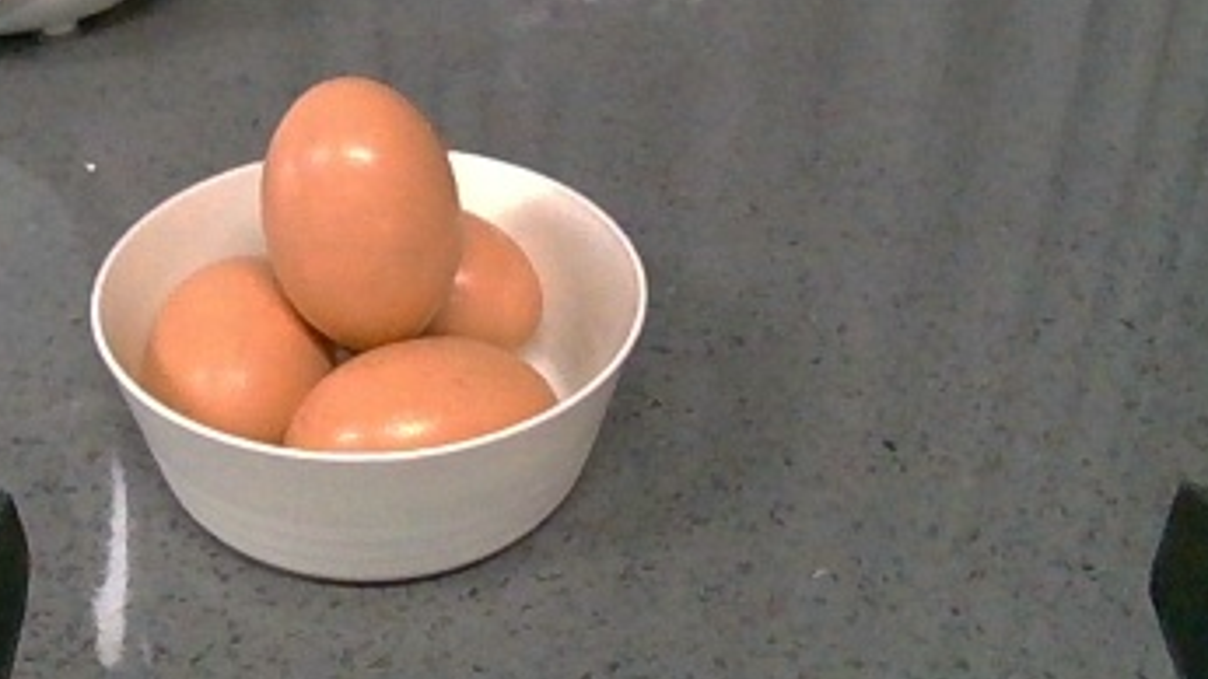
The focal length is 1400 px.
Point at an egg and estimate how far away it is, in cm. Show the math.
Position in the image: (358, 180)
Endpoints: (347, 77), (374, 345)
Apparent span = √((374 - 347)² + (345 - 77)²) = 269 px
Physical span ≈ 5.8 cm
Distance from the camera = focal length × physical span / apparent span = 1400 × 5.8 / 269 = 30.2 cm
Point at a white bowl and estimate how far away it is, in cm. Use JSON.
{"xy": [313, 512], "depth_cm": 26.7}
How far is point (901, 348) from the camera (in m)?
0.359
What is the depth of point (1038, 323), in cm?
36.8
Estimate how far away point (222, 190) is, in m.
0.336
